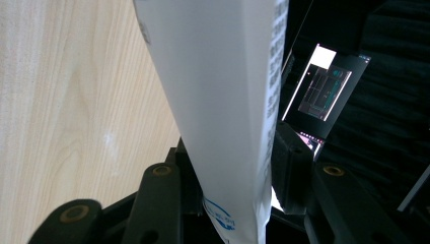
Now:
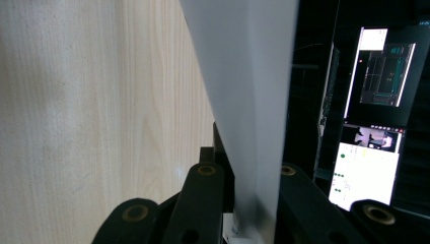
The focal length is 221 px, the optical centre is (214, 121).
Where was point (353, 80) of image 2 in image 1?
[298, 89]
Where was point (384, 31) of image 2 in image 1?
[333, 53]
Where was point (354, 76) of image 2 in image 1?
[300, 85]
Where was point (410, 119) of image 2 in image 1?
[330, 134]
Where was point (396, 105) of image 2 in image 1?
[323, 119]
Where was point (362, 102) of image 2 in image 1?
[299, 110]
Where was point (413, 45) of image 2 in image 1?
[350, 72]
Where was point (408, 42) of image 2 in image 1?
[347, 69]
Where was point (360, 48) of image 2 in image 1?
[311, 62]
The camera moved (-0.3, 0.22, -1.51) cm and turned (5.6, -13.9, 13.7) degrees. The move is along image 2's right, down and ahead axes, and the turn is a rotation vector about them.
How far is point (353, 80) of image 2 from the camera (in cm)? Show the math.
Match in image 1: (298, 89)
Lens distortion: small
Without the rotation = (298, 89) rotated by (-5.6, 13.9, -13.7) degrees = (356, 80)
Parallax in x = 356 - 353 = 3 px, too small to triangulate
Depth by eye ≈ 111.9 cm
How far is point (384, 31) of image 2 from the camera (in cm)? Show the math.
Match in image 1: (333, 53)
Lens distortion: small
Without the rotation = (333, 53) rotated by (-5.6, 13.9, -13.7) degrees = (386, 30)
Parallax in x = 386 - 384 = 2 px, too small to triangulate
Depth by eye ≈ 102.3 cm
